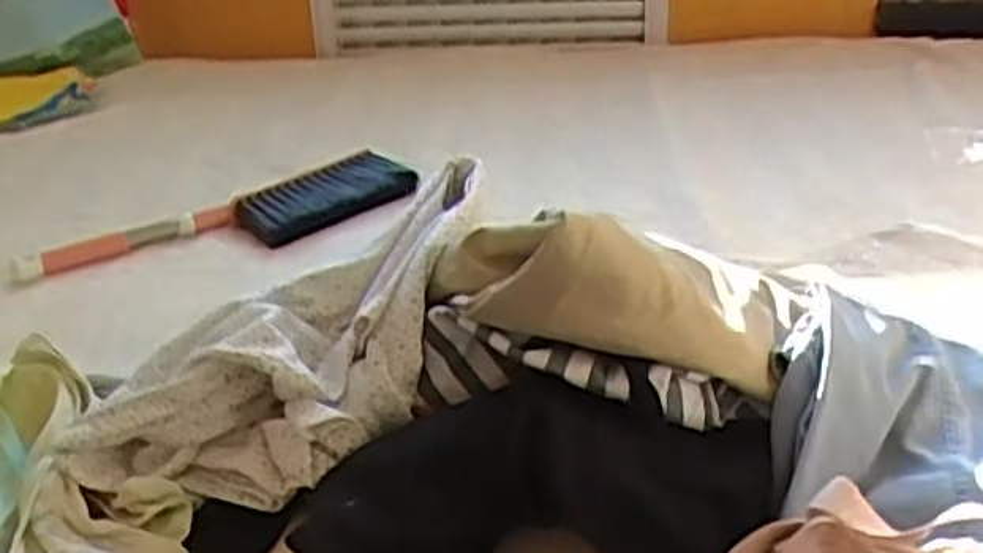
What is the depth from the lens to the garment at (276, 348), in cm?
73.3
